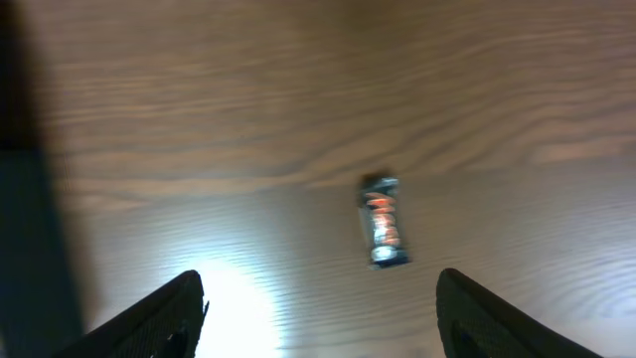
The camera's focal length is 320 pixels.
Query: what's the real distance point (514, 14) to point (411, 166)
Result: Best guess: 17.1 cm.
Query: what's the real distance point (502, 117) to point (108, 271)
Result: Best guess: 40.0 cm.
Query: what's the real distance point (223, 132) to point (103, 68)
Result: Best guess: 11.3 cm.
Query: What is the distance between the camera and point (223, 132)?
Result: 28.9 cm, roughly.
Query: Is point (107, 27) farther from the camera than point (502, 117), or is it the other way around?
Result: Point (502, 117).
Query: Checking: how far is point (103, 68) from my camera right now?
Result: It's roughly 27.3 cm from the lens.
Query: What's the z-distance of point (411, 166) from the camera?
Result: Looks like 30.9 cm.
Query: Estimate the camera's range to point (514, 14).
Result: Estimated at 30.0 cm.
